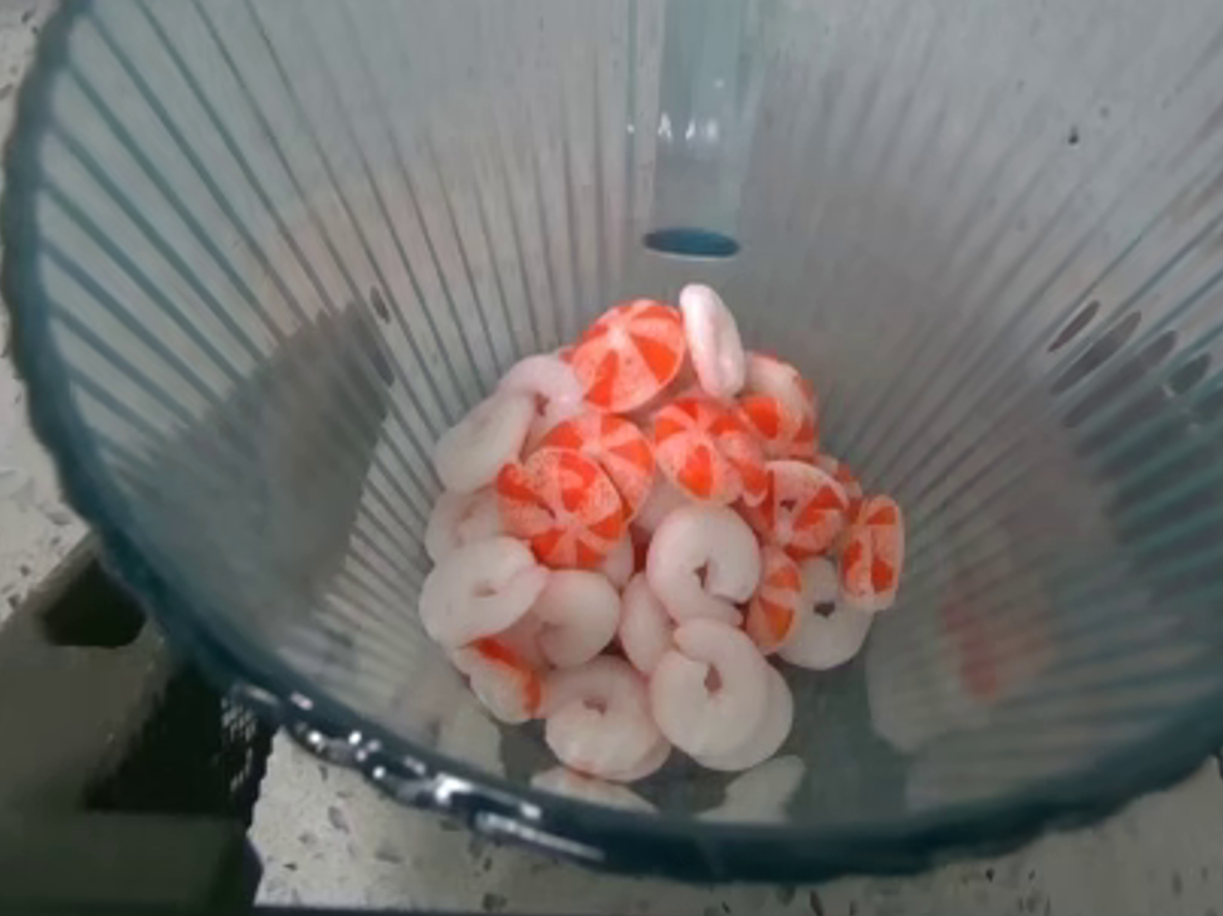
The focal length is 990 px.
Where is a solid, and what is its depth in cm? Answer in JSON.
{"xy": [657, 559], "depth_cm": 12.1}
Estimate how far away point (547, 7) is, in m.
0.127
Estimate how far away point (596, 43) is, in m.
0.133
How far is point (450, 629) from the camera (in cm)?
11.9
